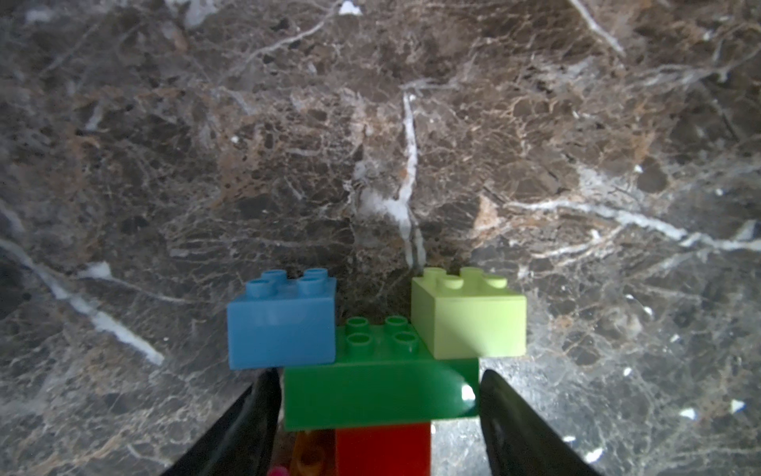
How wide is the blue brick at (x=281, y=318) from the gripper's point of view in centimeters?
3.2 cm

